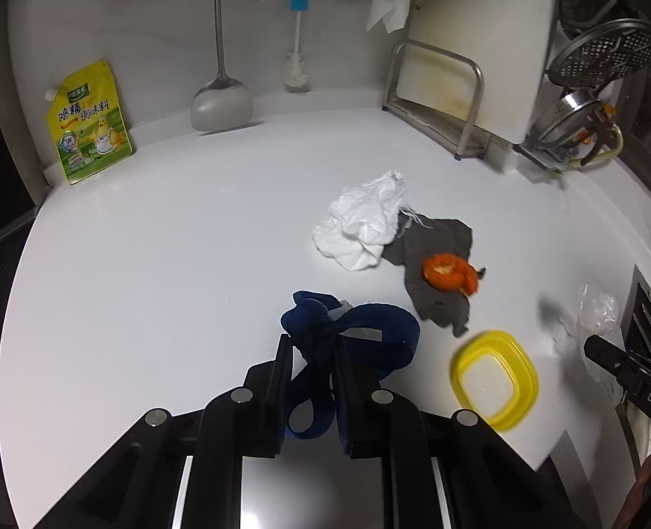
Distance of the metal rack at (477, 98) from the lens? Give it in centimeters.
It's about 31.5 cm away.

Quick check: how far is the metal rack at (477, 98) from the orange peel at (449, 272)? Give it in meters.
approx 0.304 m

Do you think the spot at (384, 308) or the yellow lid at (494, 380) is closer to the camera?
The spot at (384, 308) is in front.

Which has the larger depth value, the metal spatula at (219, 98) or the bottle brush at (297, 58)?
The bottle brush is the more distant one.

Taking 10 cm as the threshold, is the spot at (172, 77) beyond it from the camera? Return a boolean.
true

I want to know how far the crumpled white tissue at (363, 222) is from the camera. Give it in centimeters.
Maybe 22.1 cm.

